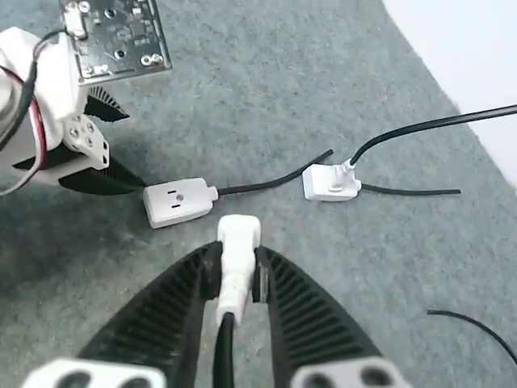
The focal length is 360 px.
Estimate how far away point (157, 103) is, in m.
0.331
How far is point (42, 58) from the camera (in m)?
0.168
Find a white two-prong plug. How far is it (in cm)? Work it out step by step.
Position in the image: (333, 183)
Edge pixels: (304, 186), (356, 178)
Span in the image = √((356 − 304)² + (186 − 178)²) = 53 px
Real span ≈ 5.2 cm
Depth = focal length × real span / span in the image = 360 × 5.2 / 53 = 35.3 cm
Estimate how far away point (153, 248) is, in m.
0.281
